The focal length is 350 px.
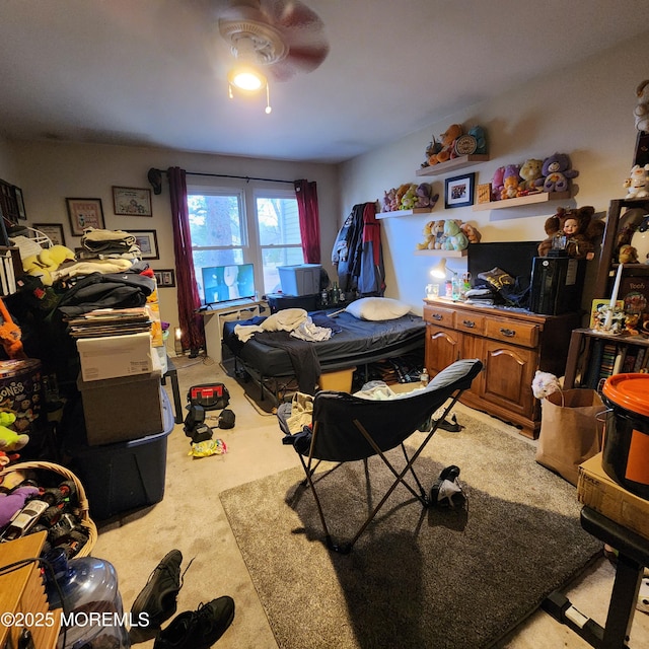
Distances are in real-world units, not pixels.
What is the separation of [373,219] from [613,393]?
12.8 feet

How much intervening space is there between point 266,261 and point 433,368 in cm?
292

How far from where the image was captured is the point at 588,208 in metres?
2.37

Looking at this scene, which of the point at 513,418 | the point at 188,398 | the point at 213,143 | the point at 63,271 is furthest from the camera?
the point at 213,143

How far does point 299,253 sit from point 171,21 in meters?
3.59

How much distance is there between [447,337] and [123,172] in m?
3.97

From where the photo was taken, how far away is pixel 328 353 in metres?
2.99

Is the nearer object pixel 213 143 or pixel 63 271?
pixel 63 271

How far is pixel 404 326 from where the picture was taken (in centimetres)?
351

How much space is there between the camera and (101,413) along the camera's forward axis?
1.75m

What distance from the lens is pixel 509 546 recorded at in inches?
62.3

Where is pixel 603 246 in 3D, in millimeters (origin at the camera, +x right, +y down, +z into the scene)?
(1667, -463, 2080)

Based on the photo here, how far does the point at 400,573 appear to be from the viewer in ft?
4.83

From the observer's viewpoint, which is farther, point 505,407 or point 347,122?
point 347,122

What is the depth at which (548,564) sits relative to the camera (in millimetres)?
1487

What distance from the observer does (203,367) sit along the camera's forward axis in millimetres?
4105

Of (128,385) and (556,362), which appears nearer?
(128,385)

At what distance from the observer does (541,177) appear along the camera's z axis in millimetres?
2613

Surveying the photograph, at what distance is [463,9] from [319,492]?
265 cm

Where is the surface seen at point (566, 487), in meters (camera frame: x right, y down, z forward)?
(1.36, 0.91, 1.95)

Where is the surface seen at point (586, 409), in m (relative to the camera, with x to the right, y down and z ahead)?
(1.45, 0.47, 1.93)

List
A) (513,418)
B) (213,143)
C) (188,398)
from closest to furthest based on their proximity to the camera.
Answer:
(513,418)
(188,398)
(213,143)

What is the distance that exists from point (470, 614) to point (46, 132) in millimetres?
4802
